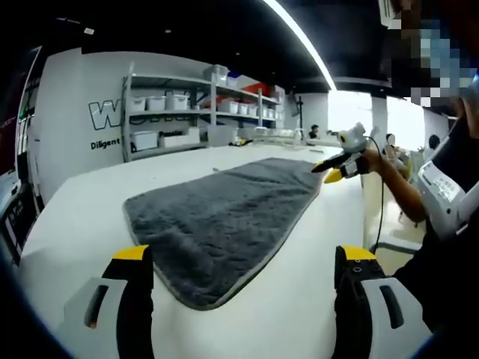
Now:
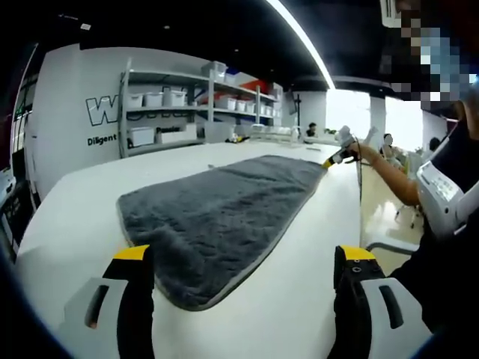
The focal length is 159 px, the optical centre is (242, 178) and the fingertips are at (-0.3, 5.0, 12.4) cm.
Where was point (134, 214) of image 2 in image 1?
[142, 217]
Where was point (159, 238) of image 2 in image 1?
[167, 240]
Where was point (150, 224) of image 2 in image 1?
[158, 227]
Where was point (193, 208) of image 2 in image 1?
[200, 211]
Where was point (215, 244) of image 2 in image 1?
[222, 246]
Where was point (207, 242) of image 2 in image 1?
[215, 244]
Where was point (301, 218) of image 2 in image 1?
[305, 219]
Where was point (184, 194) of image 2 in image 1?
[191, 197]
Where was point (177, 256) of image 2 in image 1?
[185, 258]
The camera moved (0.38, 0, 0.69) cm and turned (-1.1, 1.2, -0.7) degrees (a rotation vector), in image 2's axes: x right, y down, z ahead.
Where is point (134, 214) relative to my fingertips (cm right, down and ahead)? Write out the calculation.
In image 1: (142, 217)
Lens distortion: too large to triangulate
Depth ≈ 23.4 cm
Right of the camera ≈ -19.6 cm
Down from the camera ≈ 6.6 cm
Offset = (right, down, depth) - fingertips = (-19.6, 6.6, 23.4) - (-0.3, 5.0, 12.4) = (-19.3, 1.6, 11.0) cm
Between the fingers? no
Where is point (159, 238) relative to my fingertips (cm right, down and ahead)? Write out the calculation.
In image 1: (167, 240)
Lens distortion: too large to triangulate
Depth ≈ 18.6 cm
Right of the camera ≈ -11.5 cm
Down from the camera ≈ 8.2 cm
Offset = (right, down, depth) - fingertips = (-11.5, 8.2, 18.6) - (-0.3, 5.0, 12.4) = (-11.2, 3.2, 6.2) cm
Between the fingers? no
